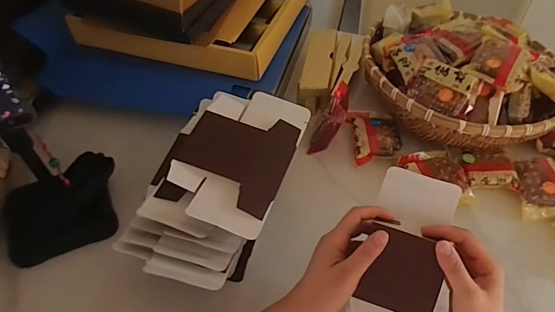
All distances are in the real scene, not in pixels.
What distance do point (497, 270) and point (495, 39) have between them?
392 mm

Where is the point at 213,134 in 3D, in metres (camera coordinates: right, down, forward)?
(-0.079, -0.029, 0.526)

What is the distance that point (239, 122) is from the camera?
0.538 meters

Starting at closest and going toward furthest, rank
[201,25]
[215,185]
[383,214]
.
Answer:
[383,214] < [215,185] < [201,25]

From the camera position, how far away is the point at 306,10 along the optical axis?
0.828 m

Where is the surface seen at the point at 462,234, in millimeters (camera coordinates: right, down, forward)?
(198, 84, 412)

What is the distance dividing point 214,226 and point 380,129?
32.2 centimetres

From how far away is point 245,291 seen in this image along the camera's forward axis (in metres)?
0.601

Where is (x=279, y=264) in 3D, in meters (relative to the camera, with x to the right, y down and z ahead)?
(0.007, 0.163, 0.617)

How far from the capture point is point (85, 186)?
58.4 centimetres

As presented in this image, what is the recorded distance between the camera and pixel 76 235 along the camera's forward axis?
0.576 meters

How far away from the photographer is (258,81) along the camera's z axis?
66.4 cm

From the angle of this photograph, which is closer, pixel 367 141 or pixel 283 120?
pixel 283 120

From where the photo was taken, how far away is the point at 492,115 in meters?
0.571

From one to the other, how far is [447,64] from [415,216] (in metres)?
0.289

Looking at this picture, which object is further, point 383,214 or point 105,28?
point 105,28

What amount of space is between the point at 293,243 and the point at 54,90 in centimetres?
46.4

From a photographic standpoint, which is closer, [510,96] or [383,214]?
[383,214]

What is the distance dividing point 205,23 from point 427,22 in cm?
41.4

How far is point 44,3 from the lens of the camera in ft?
2.385

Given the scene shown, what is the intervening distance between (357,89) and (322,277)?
20.06 inches

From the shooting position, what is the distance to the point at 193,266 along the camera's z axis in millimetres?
459

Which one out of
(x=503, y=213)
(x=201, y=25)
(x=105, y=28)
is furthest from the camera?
(x=105, y=28)
